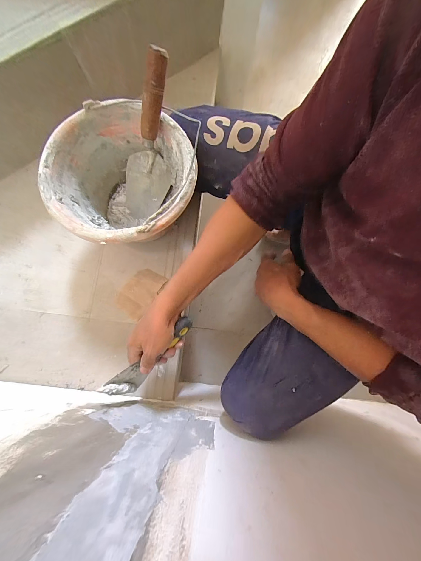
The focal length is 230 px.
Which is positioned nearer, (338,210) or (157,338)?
(338,210)

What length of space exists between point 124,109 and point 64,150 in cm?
12.3

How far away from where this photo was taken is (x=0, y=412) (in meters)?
0.343

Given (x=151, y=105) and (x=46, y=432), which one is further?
(x=151, y=105)

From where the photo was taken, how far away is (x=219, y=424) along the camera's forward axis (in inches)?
15.43

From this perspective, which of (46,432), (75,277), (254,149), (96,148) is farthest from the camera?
(75,277)

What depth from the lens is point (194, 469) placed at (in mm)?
270

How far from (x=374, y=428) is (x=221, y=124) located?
2.097 feet

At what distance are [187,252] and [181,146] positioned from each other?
20.9 cm

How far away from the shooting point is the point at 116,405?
41.4cm

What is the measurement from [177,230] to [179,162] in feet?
0.473

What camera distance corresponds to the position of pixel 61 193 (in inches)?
14.95

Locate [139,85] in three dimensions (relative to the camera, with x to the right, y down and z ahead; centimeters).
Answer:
(-15.8, -43.1, 50.5)

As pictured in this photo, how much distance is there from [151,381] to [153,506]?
0.895 feet

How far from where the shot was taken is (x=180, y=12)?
0.464 meters

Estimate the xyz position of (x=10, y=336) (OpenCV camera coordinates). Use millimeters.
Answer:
(-407, 114, 466)

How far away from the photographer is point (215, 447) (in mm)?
321

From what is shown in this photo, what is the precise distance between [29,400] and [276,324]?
44.7cm

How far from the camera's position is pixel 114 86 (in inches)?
19.23

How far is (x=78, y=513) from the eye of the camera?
19.5 cm

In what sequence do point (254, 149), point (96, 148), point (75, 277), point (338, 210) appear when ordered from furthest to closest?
point (75, 277)
point (96, 148)
point (254, 149)
point (338, 210)

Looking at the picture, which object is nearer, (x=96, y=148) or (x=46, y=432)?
(x=46, y=432)

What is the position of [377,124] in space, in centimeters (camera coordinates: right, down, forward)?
(12.4, -11.6, 16.9)
